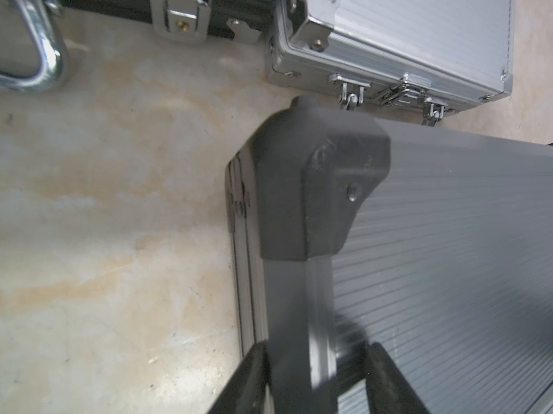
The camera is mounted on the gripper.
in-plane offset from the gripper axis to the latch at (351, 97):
3.2 cm right / 8.2 cm up
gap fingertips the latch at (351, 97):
14.5 cm
